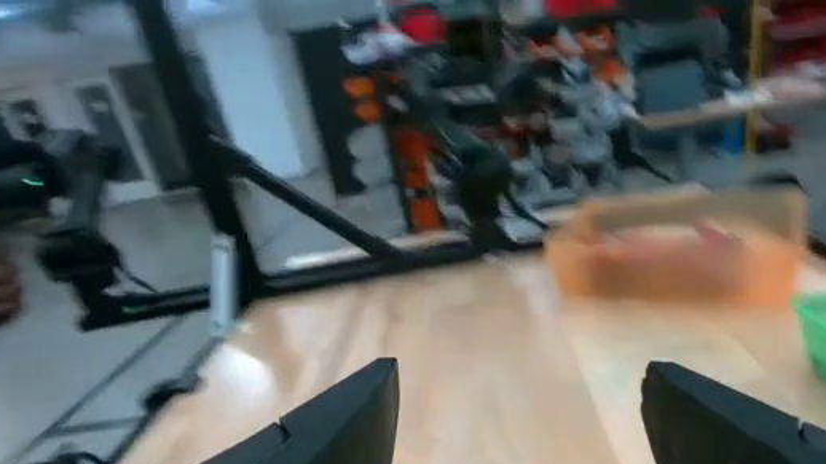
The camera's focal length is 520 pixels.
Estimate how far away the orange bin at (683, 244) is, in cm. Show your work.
Physical size ≈ 25.2 cm
Edges: (546, 242), (804, 246)
Apparent size = √((804 - 546)² + (246 - 242)²) = 258 px
Distance from the camera = focal length × physical size / apparent size = 520 × 25.2 / 258 = 50.8 cm
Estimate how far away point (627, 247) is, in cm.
54.9
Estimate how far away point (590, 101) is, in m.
2.260
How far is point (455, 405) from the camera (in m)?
0.452
